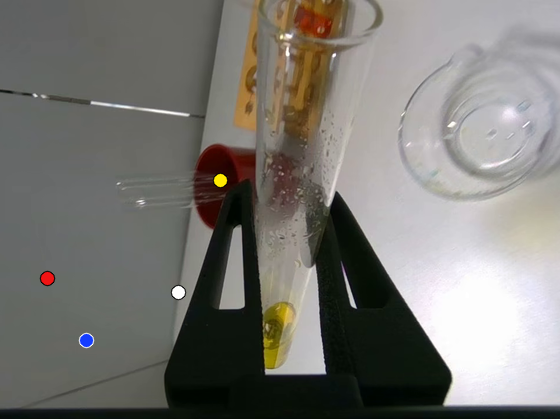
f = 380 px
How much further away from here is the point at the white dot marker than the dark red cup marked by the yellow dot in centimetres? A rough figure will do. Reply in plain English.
My estimate is 22 centimetres.
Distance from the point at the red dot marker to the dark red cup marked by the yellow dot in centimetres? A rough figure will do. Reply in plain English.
Best guess: 27 centimetres.
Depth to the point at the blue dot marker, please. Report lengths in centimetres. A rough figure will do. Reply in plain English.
That's 53 centimetres.
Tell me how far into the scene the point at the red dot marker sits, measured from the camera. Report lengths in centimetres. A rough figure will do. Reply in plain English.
The point at the red dot marker sits about 46 centimetres away.
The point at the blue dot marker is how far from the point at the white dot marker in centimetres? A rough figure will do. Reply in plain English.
I'd say 15 centimetres.
